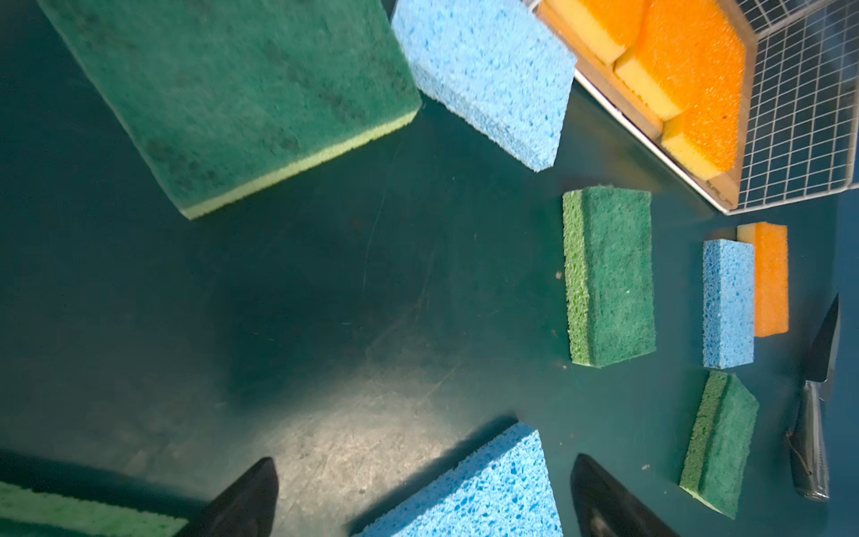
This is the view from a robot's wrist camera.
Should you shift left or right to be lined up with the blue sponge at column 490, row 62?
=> For the blue sponge at column 490, row 62, it's right.
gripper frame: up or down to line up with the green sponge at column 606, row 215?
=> It's up.
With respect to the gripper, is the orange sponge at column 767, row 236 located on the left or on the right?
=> I'm going with right.
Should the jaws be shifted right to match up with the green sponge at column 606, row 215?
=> yes
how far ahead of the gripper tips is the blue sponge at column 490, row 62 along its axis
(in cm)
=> The blue sponge at column 490, row 62 is 14.0cm ahead.
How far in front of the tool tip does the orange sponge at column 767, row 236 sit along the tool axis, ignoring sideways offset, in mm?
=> About 243mm, forward only.
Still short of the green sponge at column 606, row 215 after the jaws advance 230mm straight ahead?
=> no
